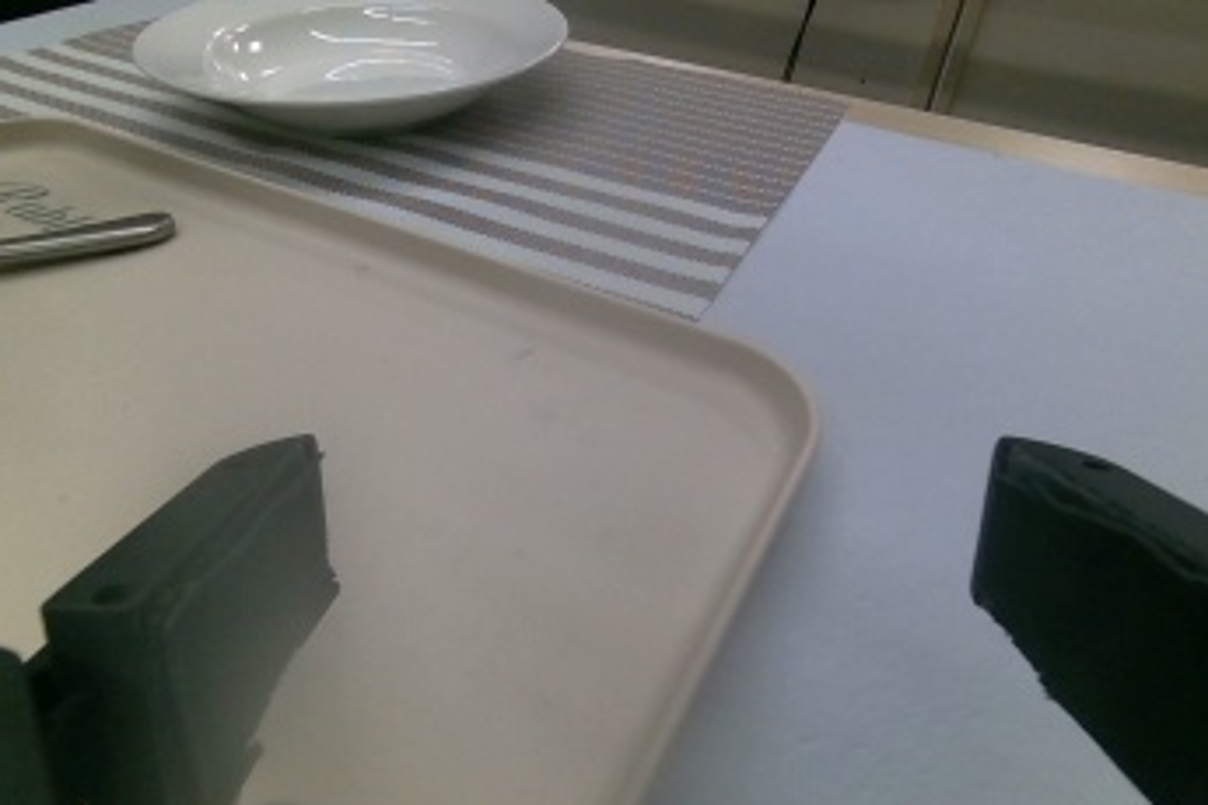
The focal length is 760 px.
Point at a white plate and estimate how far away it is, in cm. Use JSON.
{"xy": [337, 64], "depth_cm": 42.0}
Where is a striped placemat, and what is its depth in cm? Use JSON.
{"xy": [614, 169], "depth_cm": 33.7}
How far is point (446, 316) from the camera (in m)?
0.248
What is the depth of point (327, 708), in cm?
15.2
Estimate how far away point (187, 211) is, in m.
0.298
